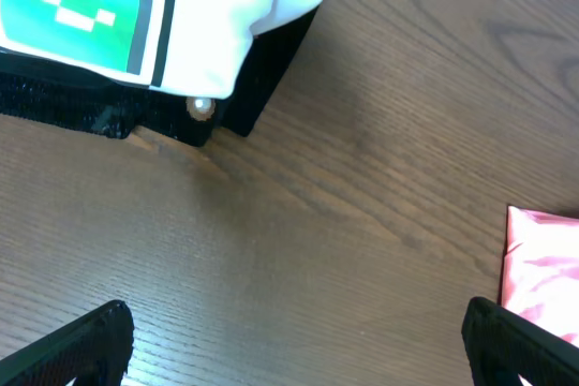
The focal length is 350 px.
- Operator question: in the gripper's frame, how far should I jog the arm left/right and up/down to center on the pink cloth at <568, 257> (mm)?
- Right by 277 millimeters and down by 137 millimeters
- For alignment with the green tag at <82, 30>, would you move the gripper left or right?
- Left
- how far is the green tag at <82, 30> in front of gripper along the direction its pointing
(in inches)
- Approx. 5.3 inches
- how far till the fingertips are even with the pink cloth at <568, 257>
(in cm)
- Approx. 21.1 centimeters
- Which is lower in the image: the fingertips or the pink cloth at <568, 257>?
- The fingertips
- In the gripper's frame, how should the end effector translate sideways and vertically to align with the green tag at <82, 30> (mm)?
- Left by 113 millimeters and up by 69 millimeters
